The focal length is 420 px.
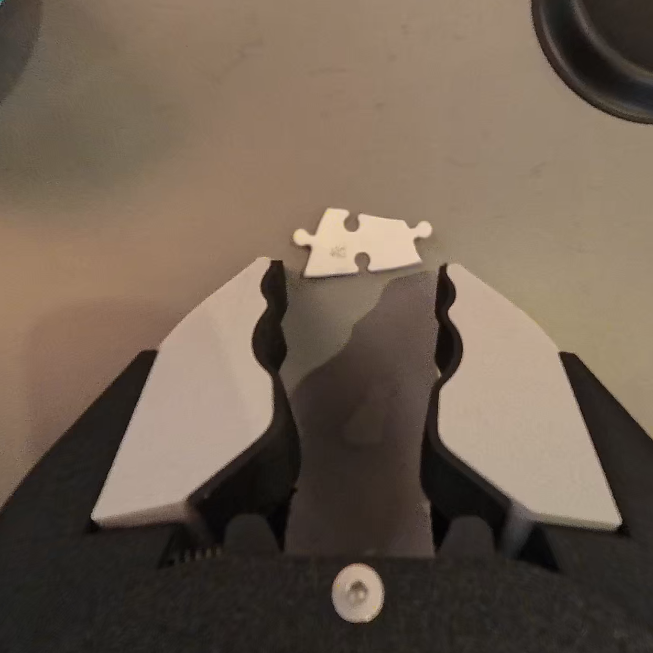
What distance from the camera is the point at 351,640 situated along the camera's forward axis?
0.048m

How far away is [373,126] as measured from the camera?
0.149 metres

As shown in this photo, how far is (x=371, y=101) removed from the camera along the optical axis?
149mm

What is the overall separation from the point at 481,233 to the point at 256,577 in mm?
130

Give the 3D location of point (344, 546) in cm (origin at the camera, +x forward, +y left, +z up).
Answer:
(14.4, -0.7, -7.2)

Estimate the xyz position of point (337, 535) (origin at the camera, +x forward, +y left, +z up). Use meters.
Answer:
(0.144, -0.005, -0.068)

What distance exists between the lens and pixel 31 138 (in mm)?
152

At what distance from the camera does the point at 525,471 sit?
0.066 metres

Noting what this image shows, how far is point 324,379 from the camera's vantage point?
14.6 centimetres

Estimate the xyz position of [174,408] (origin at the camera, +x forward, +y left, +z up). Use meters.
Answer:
(0.081, 0.027, -0.014)

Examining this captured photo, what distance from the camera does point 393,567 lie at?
5.3 centimetres

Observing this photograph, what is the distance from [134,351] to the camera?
148mm

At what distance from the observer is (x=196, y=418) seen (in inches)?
3.09
